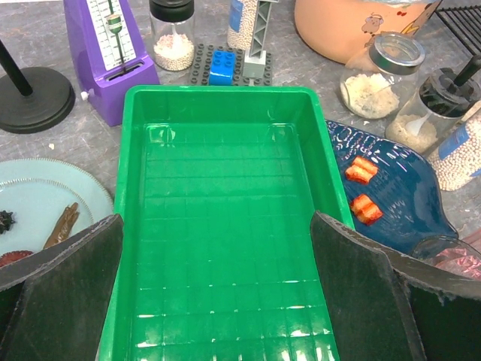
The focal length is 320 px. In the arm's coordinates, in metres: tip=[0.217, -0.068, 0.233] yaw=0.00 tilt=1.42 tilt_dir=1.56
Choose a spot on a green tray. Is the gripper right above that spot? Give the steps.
Green tray: pixel (228, 176)
Spot straight below the gripper: (205, 308)
Gap right in the image ≈ 0.027 m
Gap up in the image ≈ 0.162 m
Image right, in the arm's axes = (cos(yaw), sin(yaw)) = (cos(0.00), sin(0.00)) = (1.000, 0.000)
Image up, in the arm's axes = (-sin(yaw), cos(yaw)) = (0.000, 1.000)
Move = gap right × image right + gap up × image up = 0.027 × (1.000, 0.000) + 0.162 × (0.000, 1.000) = (0.027, 0.162) m
Target = tip + move = (0.217, -0.068) + (0.027, 0.162) = (0.244, 0.094) m
Length of the move = √(0.027² + 0.162²) = 0.164 m
Lined up (within 0.02 m)? 0.164 ≥ 0.02, so no
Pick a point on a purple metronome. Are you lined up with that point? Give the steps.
Purple metronome: pixel (113, 63)
Spot straight below the gripper: (205, 308)
Gap right in the image ≈ -0.122 m
Gap up in the image ≈ 0.273 m
Image right, in the arm's axes = (cos(yaw), sin(yaw)) = (cos(0.00), sin(0.00)) = (1.000, 0.000)
Image up, in the arm's axes = (-sin(yaw), cos(yaw)) = (0.000, 1.000)
Move = gap right × image right + gap up × image up = -0.122 × (1.000, 0.000) + 0.273 × (0.000, 1.000) = (-0.122, 0.273) m
Target = tip + move = (0.217, -0.068) + (-0.122, 0.273) = (0.095, 0.205) m
Length of the move = √((-0.122)² + 0.273²) = 0.299 m
Lined up (within 0.02 m)? 0.299 ≥ 0.02, so no
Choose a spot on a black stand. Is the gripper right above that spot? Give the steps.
Black stand: pixel (31, 94)
Spot straight below the gripper: (205, 308)
Gap right in the image ≈ -0.246 m
Gap up in the image ≈ 0.272 m
Image right, in the arm's axes = (cos(yaw), sin(yaw)) = (cos(0.00), sin(0.00)) = (1.000, 0.000)
Image up, in the arm's axes = (-sin(yaw), cos(yaw)) = (0.000, 1.000)
Move = gap right × image right + gap up × image up = -0.246 × (1.000, 0.000) + 0.272 × (0.000, 1.000) = (-0.246, 0.272) m
Target = tip + move = (0.217, -0.068) + (-0.246, 0.272) = (-0.029, 0.204) m
Length of the move = √((-0.246)² + 0.272²) = 0.367 m
Lined up (within 0.02 m)? 0.367 ≥ 0.02, so no
